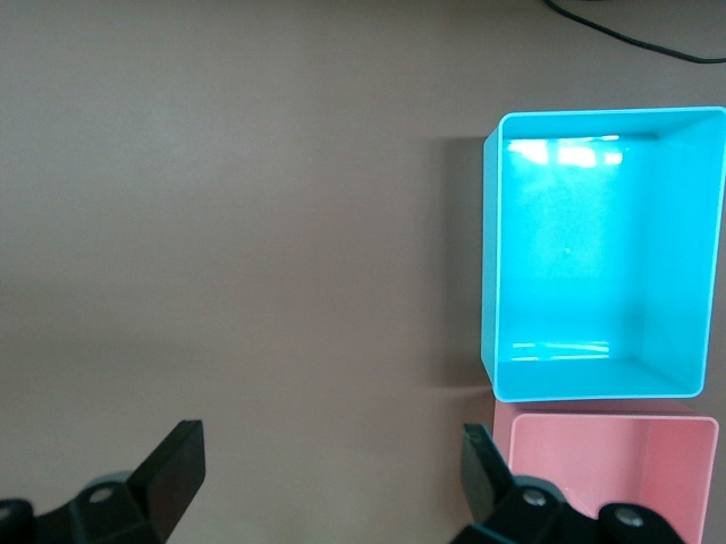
The distance between the camera and the spot at (255,164) comes out to 556mm.
The camera sees the spot at (445,511) at a depth of 633mm.
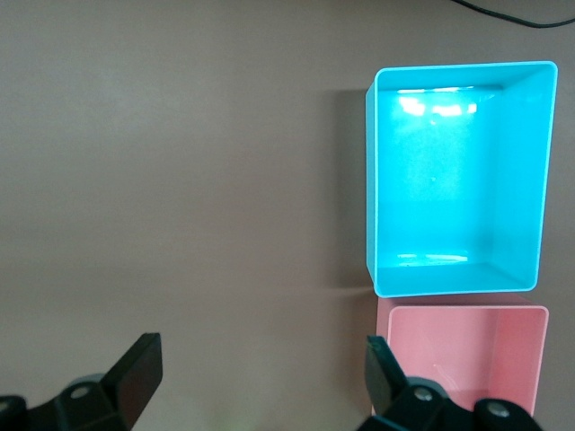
The distance between the camera and the spot at (339,291) comes out to 611mm.
The camera sees the spot at (362,58) at a depth of 537mm.
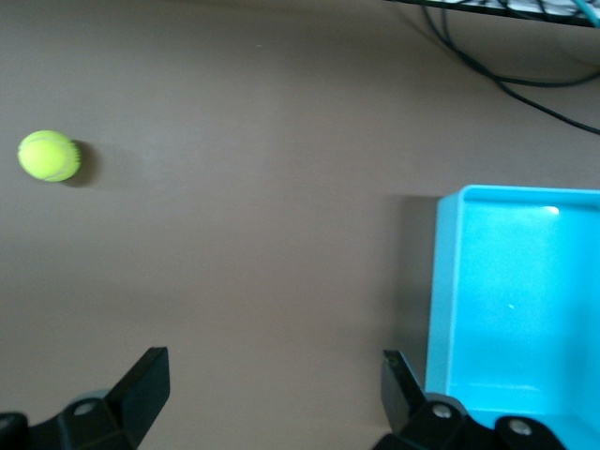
The distance between the camera and the spot at (577,363) comes out to 501mm.
The camera sees the spot at (90,256) at a depth of 515mm.
